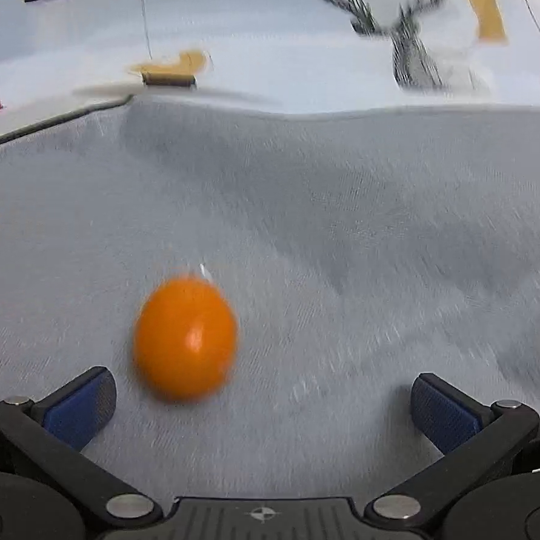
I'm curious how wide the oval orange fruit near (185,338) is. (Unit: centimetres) The estimated width of the oval orange fruit near (185,338) is 3.2 centimeters.
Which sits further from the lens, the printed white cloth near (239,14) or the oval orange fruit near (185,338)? Between the oval orange fruit near (185,338) and the printed white cloth near (239,14), the greater distance from the camera belongs to the printed white cloth.
